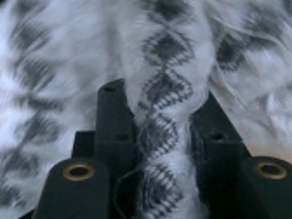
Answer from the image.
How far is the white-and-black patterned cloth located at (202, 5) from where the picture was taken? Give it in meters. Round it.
0.09 meters

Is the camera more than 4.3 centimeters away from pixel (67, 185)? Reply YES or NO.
YES

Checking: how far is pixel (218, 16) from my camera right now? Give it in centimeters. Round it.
9 centimeters

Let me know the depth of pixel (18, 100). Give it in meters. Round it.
0.09 meters

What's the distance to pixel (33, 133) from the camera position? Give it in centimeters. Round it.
9 centimeters

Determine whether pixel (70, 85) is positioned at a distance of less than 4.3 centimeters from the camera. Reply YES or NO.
NO

